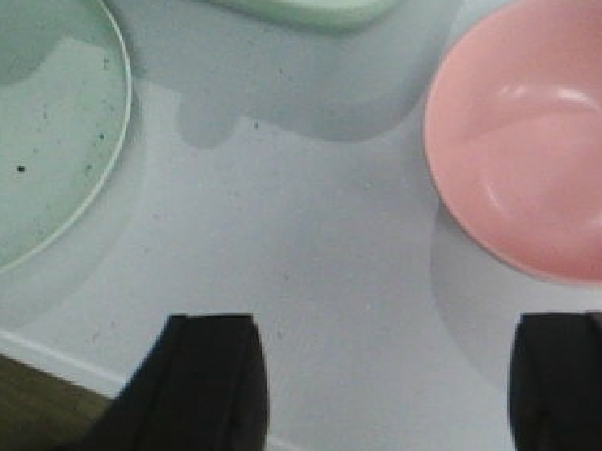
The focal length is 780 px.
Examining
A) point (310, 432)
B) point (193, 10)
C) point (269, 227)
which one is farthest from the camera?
point (193, 10)

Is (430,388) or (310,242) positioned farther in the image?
(310,242)

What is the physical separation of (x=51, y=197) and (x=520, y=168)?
0.227 metres

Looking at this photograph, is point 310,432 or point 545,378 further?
point 310,432

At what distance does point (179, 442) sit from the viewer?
0.290 ft

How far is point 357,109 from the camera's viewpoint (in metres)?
0.394

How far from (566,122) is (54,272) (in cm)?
25.5

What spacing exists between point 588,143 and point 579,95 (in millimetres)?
24

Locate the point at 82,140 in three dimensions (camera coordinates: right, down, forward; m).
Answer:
(-0.108, -0.043, 0.399)

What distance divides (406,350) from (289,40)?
170 mm

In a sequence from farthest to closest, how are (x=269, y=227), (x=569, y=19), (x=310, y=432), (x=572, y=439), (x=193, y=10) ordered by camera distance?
(x=193, y=10), (x=269, y=227), (x=310, y=432), (x=569, y=19), (x=572, y=439)

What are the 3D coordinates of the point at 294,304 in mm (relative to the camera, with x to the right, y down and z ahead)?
(-3, 37, 373)

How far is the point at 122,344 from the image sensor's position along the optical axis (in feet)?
1.238

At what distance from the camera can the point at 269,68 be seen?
0.404 m

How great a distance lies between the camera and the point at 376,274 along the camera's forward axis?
1.222 ft

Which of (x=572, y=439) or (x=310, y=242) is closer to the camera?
(x=572, y=439)

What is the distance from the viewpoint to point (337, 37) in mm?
404

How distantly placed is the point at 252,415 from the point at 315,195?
0.928ft

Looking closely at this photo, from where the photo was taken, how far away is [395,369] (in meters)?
0.361

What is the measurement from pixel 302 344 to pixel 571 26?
191mm

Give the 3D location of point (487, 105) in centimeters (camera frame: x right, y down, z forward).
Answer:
(8.7, -5.6, 35.4)

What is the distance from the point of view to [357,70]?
1.309ft

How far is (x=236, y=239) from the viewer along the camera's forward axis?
0.383 metres
